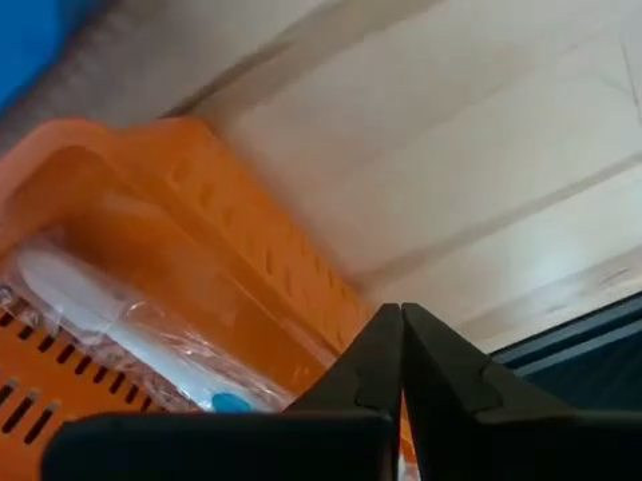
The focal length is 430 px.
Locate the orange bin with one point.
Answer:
[137,214]

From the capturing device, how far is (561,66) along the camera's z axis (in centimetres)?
11.4

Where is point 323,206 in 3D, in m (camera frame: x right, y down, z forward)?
(0.001, -0.011, 0.142)

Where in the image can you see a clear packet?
[110, 314]

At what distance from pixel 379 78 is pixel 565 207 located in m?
0.076

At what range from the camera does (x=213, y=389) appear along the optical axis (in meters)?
0.144

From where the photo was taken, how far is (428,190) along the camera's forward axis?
137 millimetres

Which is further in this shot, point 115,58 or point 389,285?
point 389,285

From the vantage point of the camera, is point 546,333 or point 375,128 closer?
point 375,128

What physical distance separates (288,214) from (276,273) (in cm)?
3.3

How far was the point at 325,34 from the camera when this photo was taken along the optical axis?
114 millimetres

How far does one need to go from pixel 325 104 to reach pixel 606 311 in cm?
13.5

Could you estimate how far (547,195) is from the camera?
0.443 feet

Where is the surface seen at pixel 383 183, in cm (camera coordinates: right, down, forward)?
(2.0, -1.8, 13.7)

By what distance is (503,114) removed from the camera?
0.122 m

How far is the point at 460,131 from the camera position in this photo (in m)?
0.126

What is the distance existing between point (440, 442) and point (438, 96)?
0.300ft

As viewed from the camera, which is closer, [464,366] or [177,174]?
[464,366]

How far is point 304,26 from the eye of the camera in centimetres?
11.3
